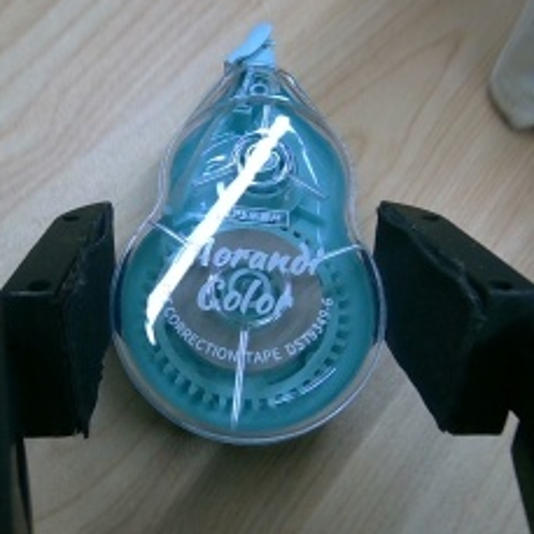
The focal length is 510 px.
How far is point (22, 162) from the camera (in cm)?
12.5
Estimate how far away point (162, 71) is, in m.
0.14
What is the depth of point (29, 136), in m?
0.13
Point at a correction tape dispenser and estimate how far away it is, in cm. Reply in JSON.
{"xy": [248, 313], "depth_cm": 8.6}
